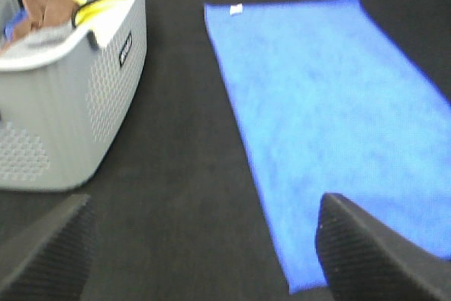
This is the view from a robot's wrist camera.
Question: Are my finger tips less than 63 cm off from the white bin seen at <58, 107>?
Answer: yes

